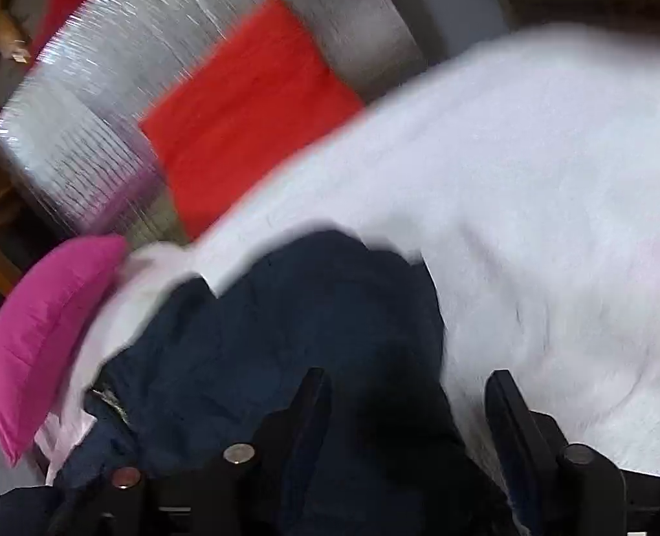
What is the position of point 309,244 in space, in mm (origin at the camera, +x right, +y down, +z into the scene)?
(-13, -14, 241)

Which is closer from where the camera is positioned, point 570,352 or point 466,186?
point 570,352

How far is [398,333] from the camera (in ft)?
0.499

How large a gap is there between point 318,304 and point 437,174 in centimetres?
17.0

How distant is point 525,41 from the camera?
0.406 m

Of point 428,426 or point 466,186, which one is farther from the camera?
point 466,186

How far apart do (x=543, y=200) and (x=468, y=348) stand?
102 mm

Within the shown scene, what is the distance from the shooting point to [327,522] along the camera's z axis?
11.0 cm

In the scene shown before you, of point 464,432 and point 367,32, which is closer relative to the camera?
point 464,432

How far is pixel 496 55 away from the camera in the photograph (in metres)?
0.426

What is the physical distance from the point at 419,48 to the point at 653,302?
0.809m

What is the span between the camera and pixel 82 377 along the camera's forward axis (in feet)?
1.680

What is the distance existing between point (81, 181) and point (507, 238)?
1014 millimetres

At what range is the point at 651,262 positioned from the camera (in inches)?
5.23

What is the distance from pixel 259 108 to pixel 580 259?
24.69 inches

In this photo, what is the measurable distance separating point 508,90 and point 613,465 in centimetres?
36.6

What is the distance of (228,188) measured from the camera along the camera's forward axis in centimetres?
66.1

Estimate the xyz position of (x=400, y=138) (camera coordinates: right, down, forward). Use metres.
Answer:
(0.072, -0.137, 0.399)

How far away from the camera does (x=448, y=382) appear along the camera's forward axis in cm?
17.0

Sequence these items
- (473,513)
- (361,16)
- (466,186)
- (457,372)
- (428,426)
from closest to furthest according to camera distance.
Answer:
(473,513) < (428,426) < (457,372) < (466,186) < (361,16)

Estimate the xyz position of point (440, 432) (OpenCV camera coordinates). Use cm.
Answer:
(3.6, 5.7, 12.4)

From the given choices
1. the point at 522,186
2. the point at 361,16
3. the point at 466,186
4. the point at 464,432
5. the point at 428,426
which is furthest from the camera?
the point at 361,16

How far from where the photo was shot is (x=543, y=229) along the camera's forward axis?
190mm
